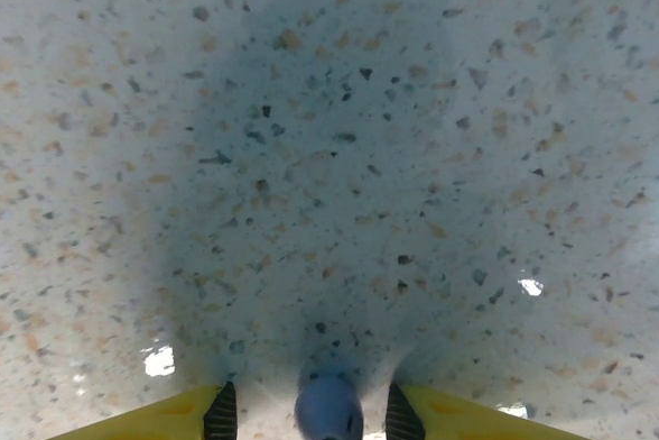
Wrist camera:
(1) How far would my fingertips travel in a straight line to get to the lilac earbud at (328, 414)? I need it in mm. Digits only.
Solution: 10
